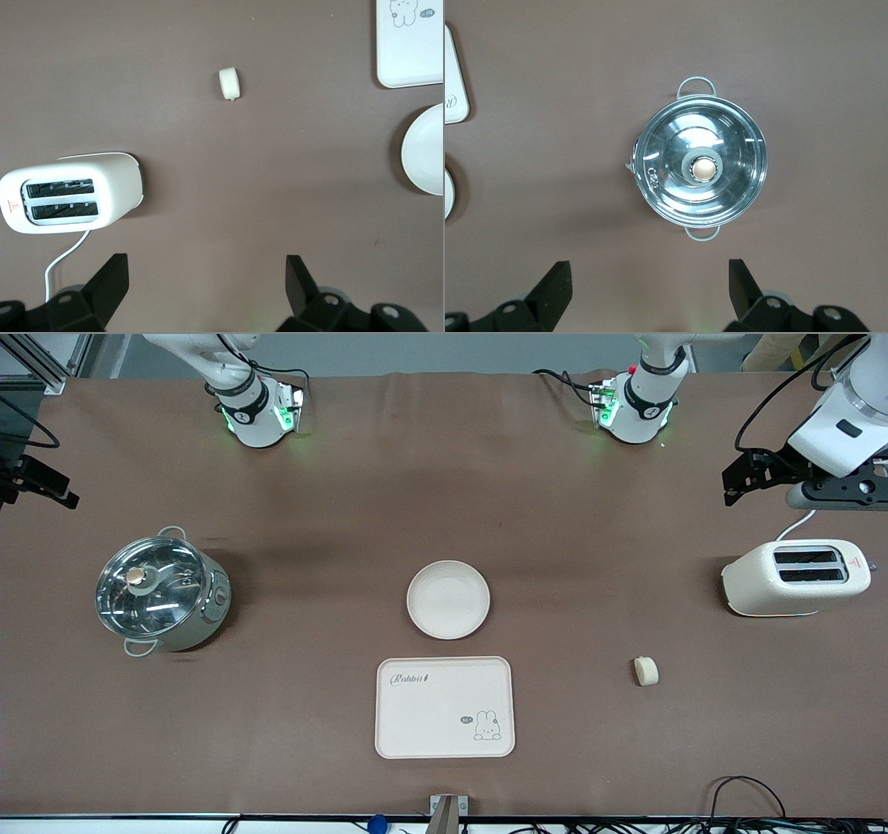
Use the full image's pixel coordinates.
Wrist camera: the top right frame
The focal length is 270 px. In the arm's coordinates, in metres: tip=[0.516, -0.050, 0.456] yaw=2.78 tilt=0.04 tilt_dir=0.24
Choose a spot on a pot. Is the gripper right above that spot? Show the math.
Pot: pixel (701, 168)
Spot straight below the gripper: (667, 169)
Gap right in the image ≈ 0.059 m
Gap up in the image ≈ 0.018 m
Image right, in the arm's axes = (cos(yaw), sin(yaw)) = (cos(2.78), sin(2.78)) = (-0.935, 0.354)
Image up, in the arm's axes = (-sin(yaw), cos(yaw)) = (-0.354, -0.935)
Move = gap right · image right + gap up · image up = 0.059 · (-0.935, 0.354) + 0.018 · (-0.354, -0.935) = (-0.062, 0.004) m
New position = tip + move = (0.516, -0.050) + (-0.062, 0.004) = (0.454, -0.046) m
Distance to move = √((-0.062)² + 0.004²) = 0.062 m
Lined up (within 0.02 m)? 0.062 ≥ 0.02, so no
